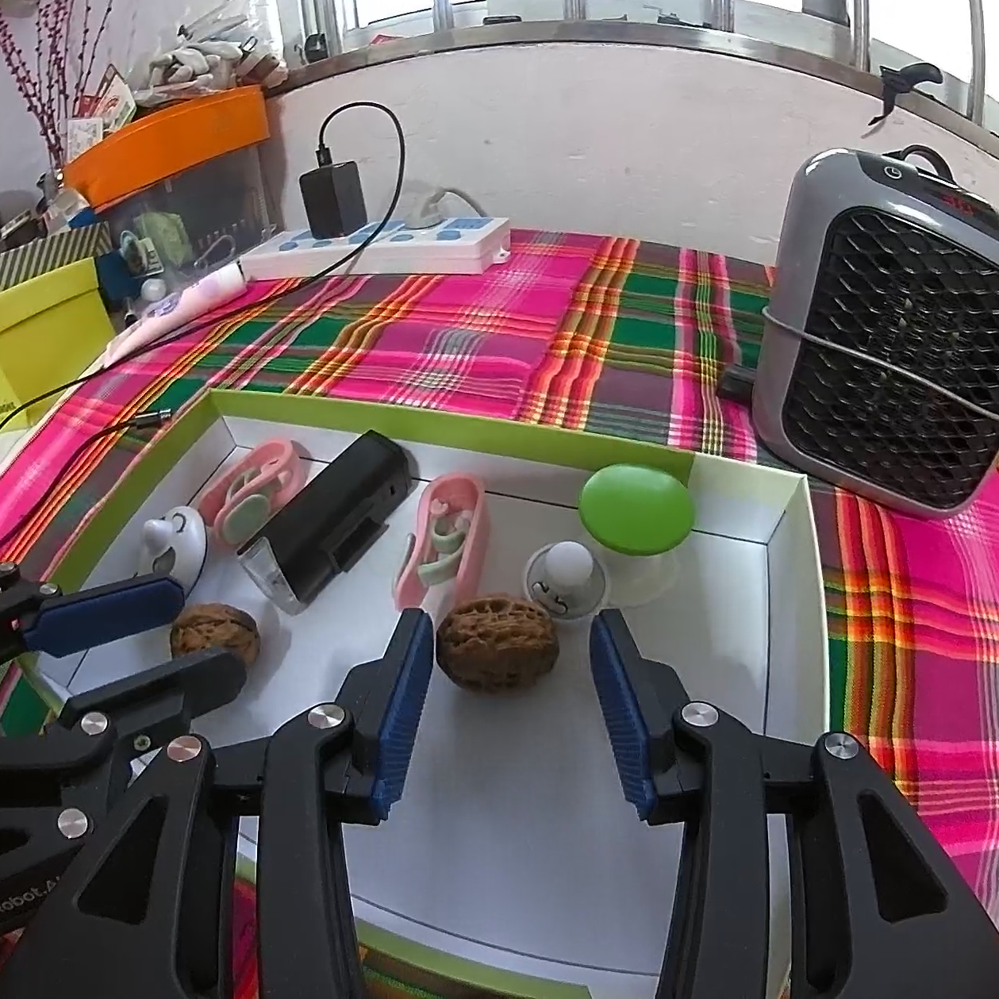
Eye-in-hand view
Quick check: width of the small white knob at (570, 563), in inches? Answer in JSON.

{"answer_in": 0.5}

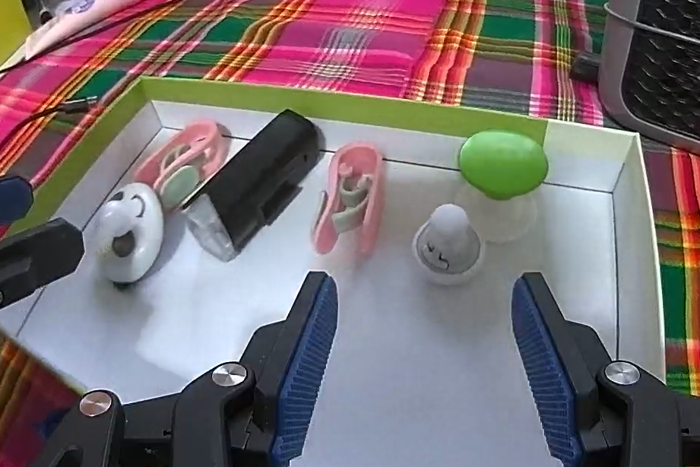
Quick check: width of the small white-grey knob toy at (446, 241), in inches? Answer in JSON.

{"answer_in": 0.9}

